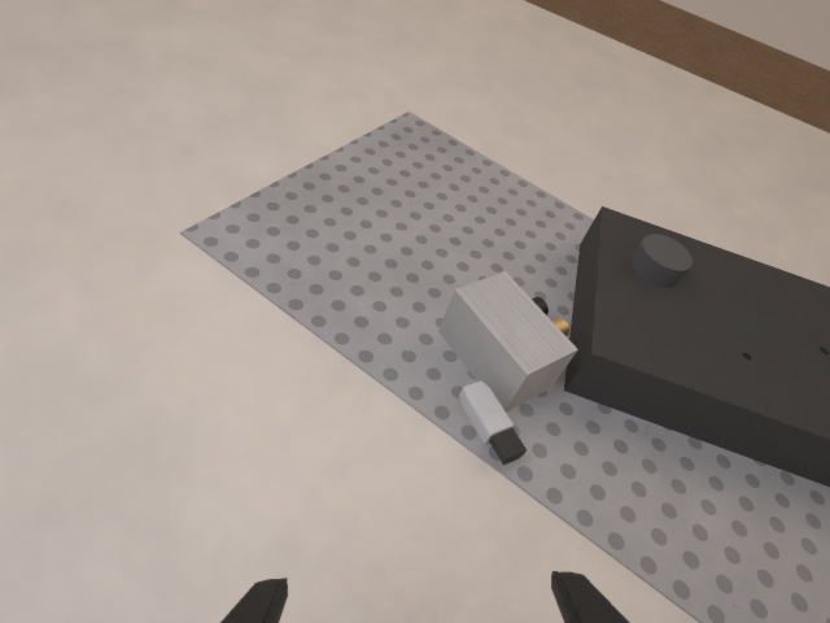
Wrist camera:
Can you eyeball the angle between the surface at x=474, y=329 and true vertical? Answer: Roughly 0 deg.
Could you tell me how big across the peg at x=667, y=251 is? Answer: Roughly 0.033 m.
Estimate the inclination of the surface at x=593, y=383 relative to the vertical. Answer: Roughly 0 deg.
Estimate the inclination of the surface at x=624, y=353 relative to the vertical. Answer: Roughly 90 deg.
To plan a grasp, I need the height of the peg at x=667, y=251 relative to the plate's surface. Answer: Roughly 0.016 m.
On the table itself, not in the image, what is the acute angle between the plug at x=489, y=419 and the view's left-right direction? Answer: Roughly 63 deg.
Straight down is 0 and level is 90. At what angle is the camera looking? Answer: Roughly 43 deg.
